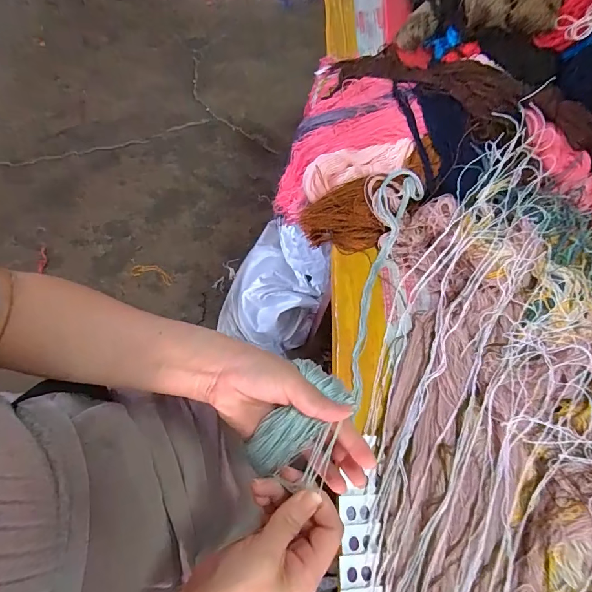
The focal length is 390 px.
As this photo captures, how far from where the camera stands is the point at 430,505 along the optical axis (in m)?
0.370

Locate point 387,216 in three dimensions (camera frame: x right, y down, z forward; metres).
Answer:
(0.120, -0.105, 0.510)

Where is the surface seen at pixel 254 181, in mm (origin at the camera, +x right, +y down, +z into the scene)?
(-146, -409, 1380)

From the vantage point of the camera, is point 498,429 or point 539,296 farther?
point 539,296

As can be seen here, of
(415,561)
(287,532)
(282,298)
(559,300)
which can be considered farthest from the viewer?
(282,298)

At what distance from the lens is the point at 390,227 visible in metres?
0.518

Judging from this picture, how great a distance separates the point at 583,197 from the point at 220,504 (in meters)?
0.616

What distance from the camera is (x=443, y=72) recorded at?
54.2 centimetres

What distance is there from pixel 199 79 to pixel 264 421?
1.599 meters

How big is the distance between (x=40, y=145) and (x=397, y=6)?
4.031 ft

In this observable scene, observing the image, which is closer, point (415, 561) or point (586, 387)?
point (415, 561)

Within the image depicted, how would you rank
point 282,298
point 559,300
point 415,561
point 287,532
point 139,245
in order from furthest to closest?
point 139,245 → point 282,298 → point 559,300 → point 415,561 → point 287,532

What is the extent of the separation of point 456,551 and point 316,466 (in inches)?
6.55

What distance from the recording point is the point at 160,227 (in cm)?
121.0

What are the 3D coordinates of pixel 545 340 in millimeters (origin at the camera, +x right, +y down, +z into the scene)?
(286, 51, 444)

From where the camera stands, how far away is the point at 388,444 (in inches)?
15.91

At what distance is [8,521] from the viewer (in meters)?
0.223

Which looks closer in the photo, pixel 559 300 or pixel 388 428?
pixel 388 428

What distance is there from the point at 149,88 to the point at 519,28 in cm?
135.4

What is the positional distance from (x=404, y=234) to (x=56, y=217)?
1.152 m

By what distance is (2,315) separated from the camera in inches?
12.41

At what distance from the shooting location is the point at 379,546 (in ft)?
1.182

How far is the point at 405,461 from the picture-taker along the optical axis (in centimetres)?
39.2
